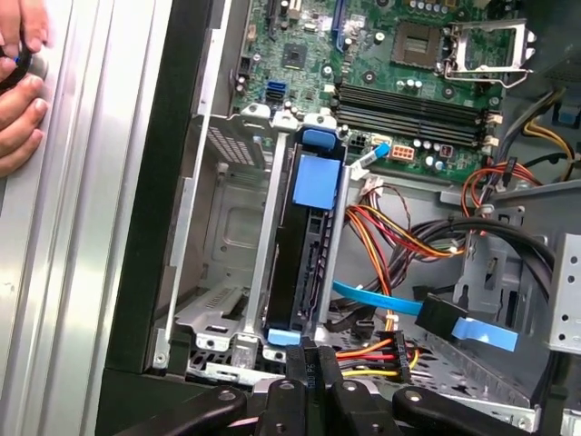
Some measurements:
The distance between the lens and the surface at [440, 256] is 11.1 in.
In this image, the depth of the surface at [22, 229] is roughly 13.9 in.
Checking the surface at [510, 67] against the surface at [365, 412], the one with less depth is the surface at [365, 412].
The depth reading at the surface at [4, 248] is 13.8 in.
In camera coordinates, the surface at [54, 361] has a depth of 13.8 in.
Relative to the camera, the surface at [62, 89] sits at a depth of 14.0 in.
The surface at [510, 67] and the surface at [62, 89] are 16.9 in apart.
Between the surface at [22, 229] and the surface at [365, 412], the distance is 15.3 in.
